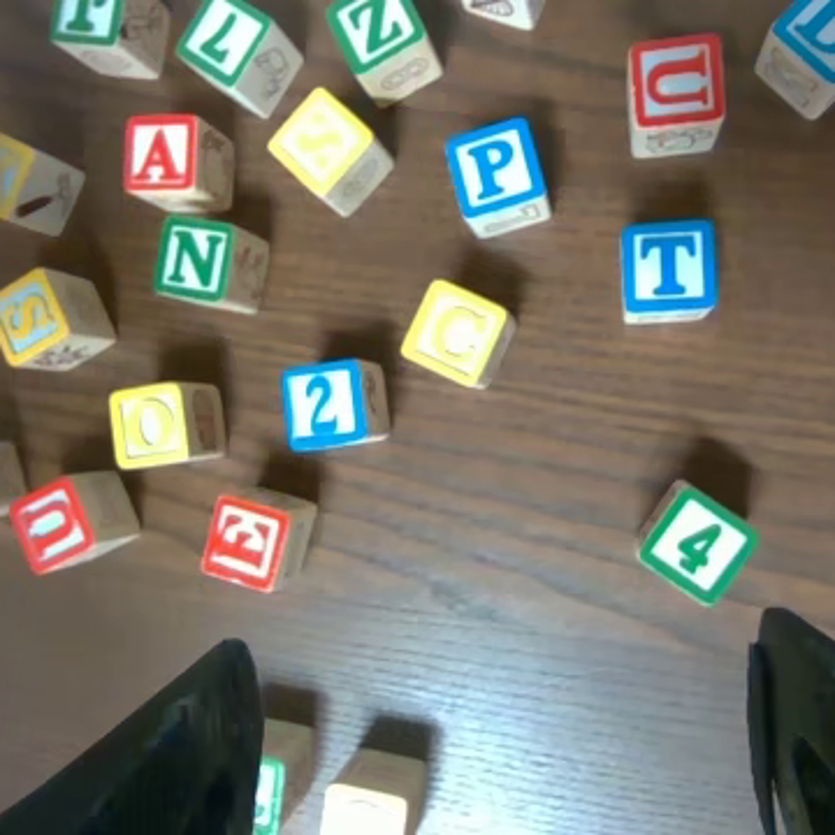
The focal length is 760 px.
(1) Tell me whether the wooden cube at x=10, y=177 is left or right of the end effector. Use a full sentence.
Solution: Measured against the claw, the wooden cube at x=10, y=177 lies left.
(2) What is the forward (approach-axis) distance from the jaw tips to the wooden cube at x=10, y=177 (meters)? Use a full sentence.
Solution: Along the tool axis, the wooden cube at x=10, y=177 sits beyond the tool tip by 0.232m.
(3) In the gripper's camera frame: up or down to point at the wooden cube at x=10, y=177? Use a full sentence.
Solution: In my own camera frame, to point at the wooden cube at x=10, y=177 I have to go up.
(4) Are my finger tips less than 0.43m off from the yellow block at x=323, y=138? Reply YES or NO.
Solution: YES
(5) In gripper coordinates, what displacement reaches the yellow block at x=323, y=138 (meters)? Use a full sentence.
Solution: The TCP reaches the yellow block at x=323, y=138 after a tool-frame translation of 0.060m left, 0.049m up and 0.216m forward.
